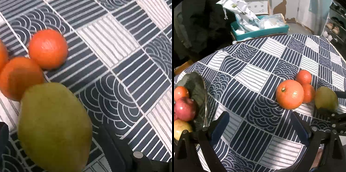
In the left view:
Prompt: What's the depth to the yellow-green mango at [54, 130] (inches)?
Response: 3.4 inches

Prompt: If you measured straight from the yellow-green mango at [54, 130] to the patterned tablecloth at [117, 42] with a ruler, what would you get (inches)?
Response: 6.3 inches

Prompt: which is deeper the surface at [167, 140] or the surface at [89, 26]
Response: the surface at [89, 26]

